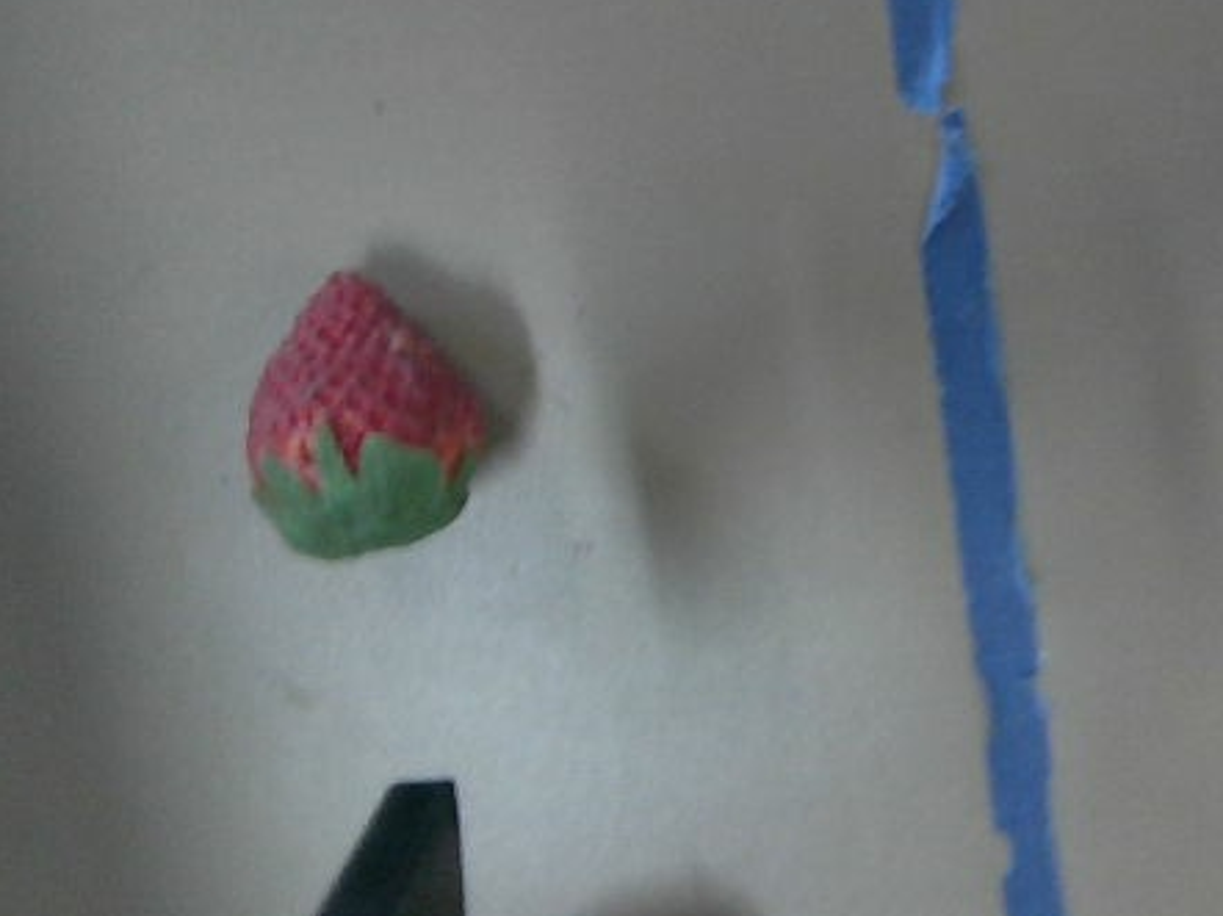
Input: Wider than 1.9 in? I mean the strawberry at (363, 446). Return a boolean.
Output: false
